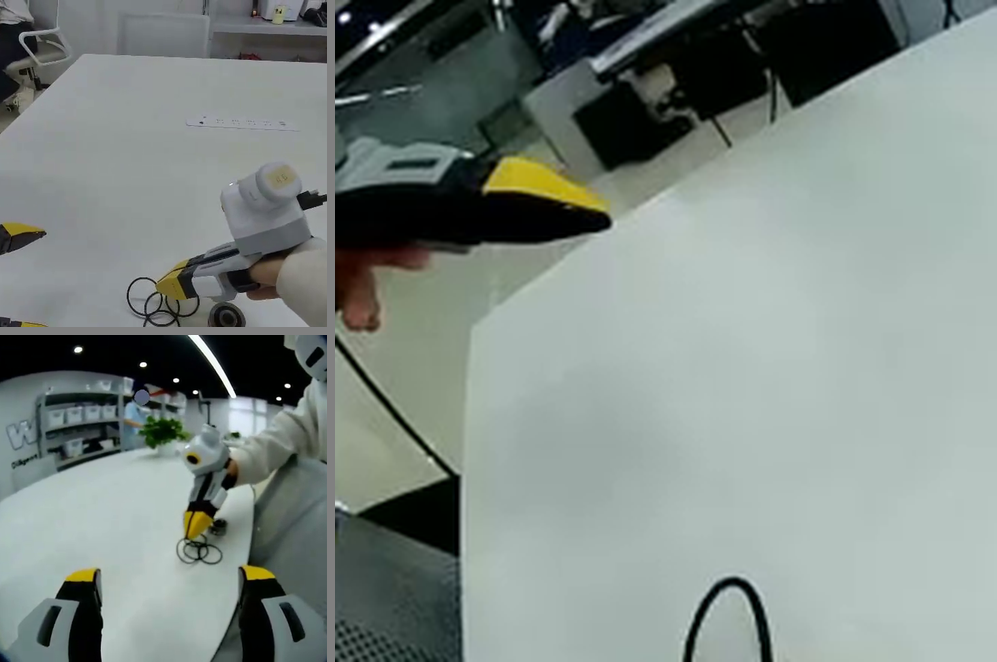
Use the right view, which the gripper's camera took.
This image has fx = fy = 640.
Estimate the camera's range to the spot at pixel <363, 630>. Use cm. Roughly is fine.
22 centimeters

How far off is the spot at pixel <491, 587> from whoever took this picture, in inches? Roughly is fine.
9 inches

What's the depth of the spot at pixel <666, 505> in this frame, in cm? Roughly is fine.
21 centimeters

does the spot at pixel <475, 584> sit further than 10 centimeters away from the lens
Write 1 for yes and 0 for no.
1

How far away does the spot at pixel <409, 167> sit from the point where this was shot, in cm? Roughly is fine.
23 centimeters

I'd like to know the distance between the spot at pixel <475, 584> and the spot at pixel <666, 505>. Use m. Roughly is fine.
0.09 meters

